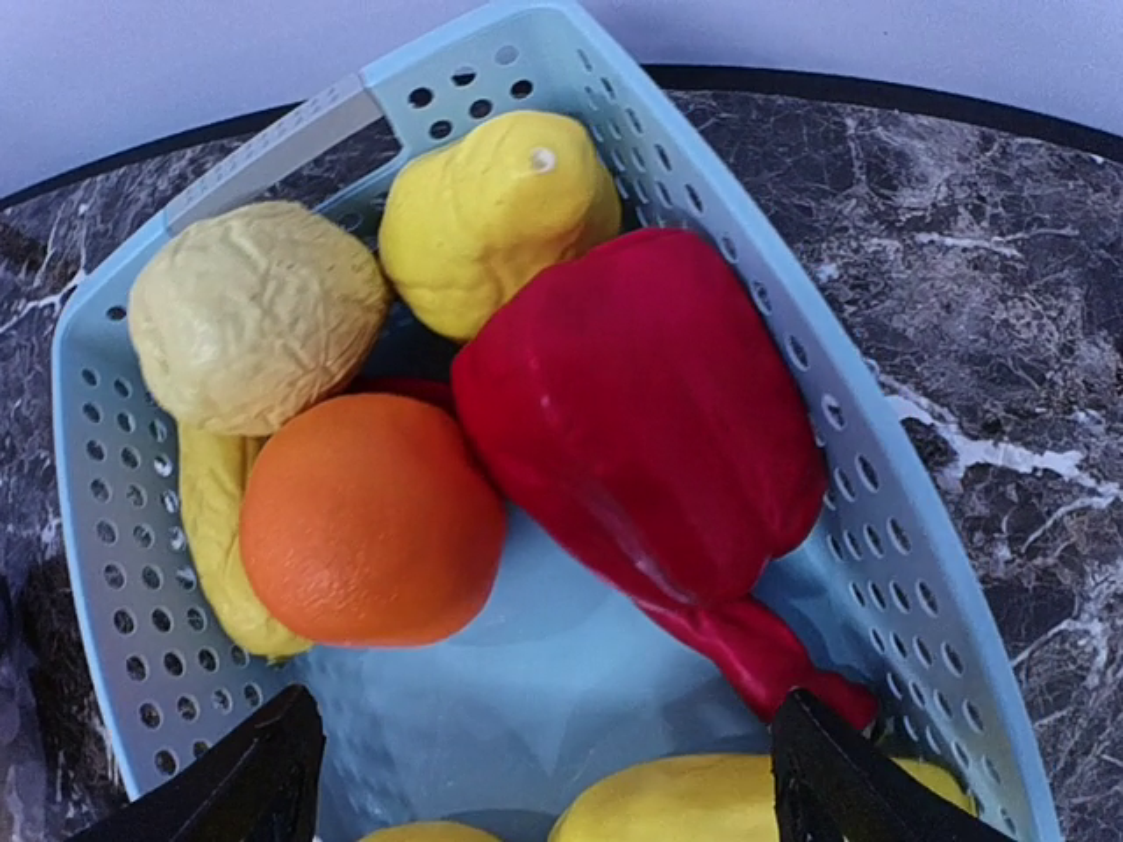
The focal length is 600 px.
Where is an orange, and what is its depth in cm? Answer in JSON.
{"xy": [372, 516], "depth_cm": 13.4}
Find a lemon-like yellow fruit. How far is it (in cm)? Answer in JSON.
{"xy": [509, 202], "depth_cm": 13.4}
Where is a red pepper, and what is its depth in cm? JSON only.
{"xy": [629, 404], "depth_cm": 12.0}
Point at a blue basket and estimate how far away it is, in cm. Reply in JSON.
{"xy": [485, 727], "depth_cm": 18.1}
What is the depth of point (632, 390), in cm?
12.0
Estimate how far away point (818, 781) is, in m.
0.074
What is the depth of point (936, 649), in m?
0.106
